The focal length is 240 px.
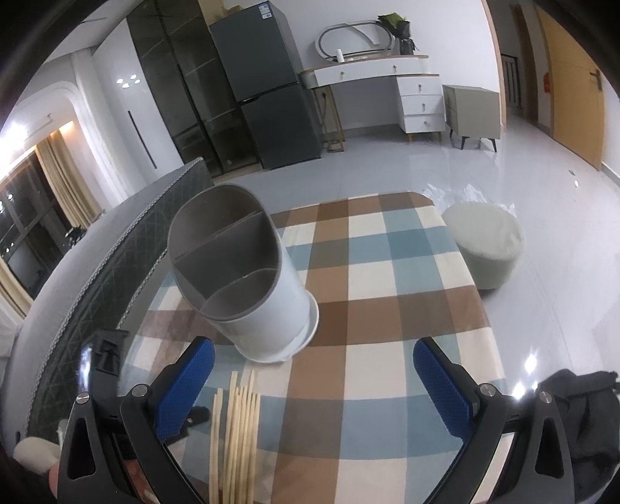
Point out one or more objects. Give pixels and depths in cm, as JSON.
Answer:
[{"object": "round pale stool", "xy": [484, 240], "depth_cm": 50.5}, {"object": "white utensil holder", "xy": [240, 291], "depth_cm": 21.0}, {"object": "chopsticks", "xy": [236, 426], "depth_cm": 21.3}, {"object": "checked tablecloth", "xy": [387, 271], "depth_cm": 31.5}]

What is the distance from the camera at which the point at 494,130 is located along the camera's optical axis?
1128 millimetres

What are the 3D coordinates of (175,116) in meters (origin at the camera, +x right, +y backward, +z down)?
(-1.257, -1.544, -1.363)

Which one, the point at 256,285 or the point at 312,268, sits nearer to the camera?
the point at 256,285

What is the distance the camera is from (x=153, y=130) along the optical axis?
1.626m

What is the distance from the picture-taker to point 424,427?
0.557ft

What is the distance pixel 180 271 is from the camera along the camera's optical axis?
8.22 inches

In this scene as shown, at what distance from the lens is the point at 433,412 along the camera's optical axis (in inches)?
6.97

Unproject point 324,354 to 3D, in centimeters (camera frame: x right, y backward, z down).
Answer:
(0.9, -25.7, 9.5)

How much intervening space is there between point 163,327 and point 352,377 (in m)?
0.338

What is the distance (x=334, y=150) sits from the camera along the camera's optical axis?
1.776 meters

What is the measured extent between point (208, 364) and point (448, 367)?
0.341 ft

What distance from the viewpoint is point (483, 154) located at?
4.090ft

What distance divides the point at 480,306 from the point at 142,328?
22.24 inches

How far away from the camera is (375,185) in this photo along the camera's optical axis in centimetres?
121.6

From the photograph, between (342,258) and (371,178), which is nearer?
(342,258)

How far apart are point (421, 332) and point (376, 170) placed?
1.323 metres

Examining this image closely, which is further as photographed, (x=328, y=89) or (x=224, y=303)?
(x=328, y=89)
